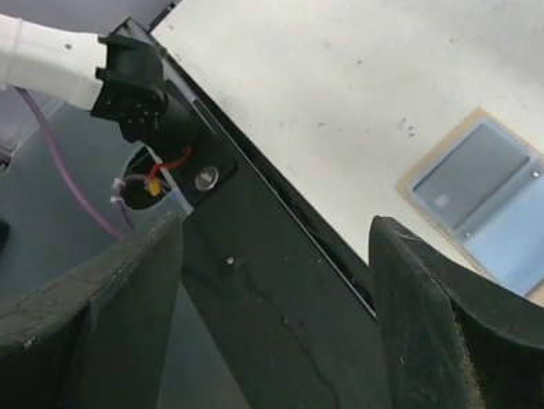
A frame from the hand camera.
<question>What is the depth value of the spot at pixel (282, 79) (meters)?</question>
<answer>0.620</answer>
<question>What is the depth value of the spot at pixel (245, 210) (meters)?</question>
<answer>0.574</answer>
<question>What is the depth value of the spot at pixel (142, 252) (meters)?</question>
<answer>0.109</answer>
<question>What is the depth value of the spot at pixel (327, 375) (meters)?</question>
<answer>0.464</answer>
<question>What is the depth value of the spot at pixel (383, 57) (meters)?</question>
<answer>0.557</answer>
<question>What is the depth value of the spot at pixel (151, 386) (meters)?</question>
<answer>0.118</answer>
